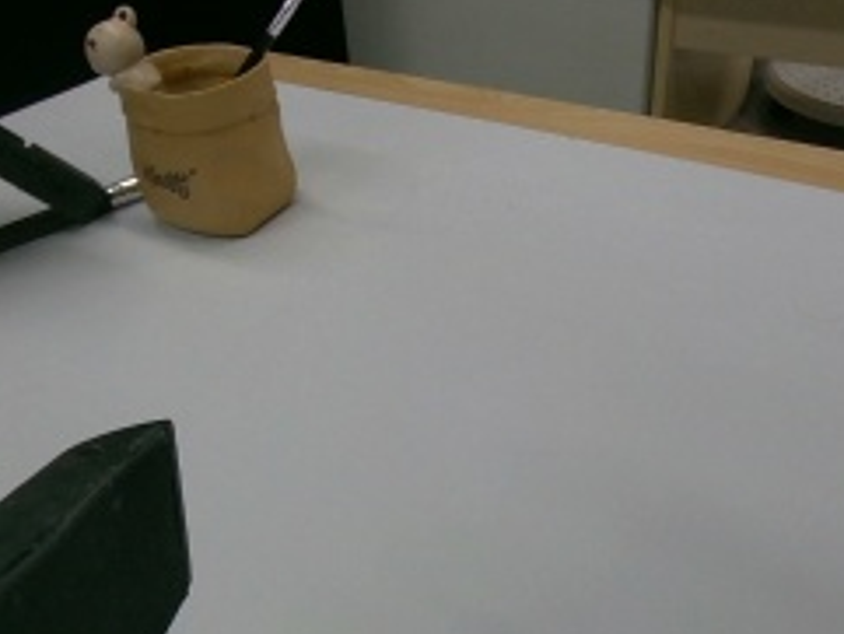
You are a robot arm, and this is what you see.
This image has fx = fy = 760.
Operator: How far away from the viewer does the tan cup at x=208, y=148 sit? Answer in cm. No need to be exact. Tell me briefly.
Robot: Looking through the camera, the tan cup at x=208, y=148 is about 37 centimeters away.
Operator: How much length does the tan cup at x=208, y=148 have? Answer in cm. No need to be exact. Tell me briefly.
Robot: The true length of the tan cup at x=208, y=148, not its pixel size, is 11 centimeters.
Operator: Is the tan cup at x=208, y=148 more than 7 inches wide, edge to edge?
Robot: no
